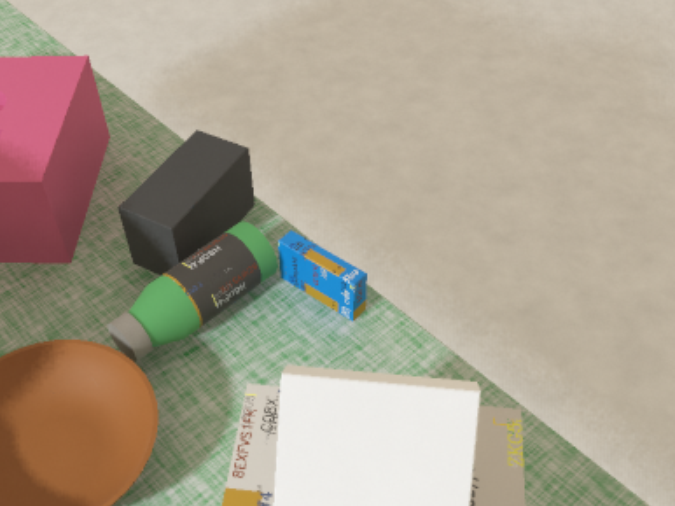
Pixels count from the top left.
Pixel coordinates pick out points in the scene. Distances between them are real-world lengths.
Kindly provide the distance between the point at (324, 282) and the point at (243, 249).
0.058 metres
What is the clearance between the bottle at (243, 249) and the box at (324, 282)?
0.005 metres
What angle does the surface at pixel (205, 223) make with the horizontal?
90°
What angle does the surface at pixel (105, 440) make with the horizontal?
1°
